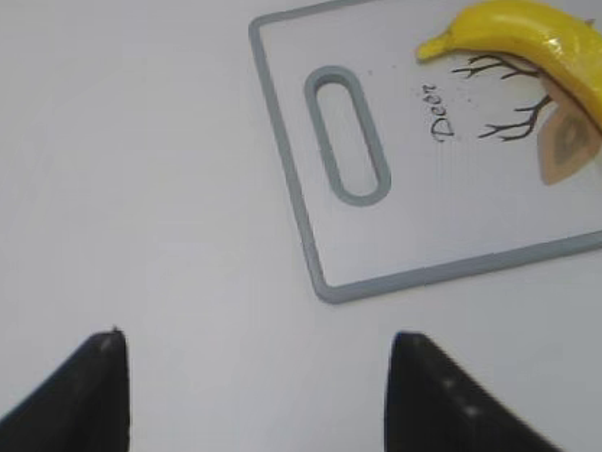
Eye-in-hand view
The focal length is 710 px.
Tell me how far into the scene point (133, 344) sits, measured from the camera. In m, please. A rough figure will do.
0.44 metres
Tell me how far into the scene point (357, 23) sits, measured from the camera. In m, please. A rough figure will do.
0.52 metres
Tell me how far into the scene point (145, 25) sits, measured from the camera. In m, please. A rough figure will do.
0.53 metres
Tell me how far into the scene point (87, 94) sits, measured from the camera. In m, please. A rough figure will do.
0.51 metres
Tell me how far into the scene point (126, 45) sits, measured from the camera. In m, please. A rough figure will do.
0.52 metres
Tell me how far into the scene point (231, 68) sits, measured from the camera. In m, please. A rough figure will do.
0.51 metres
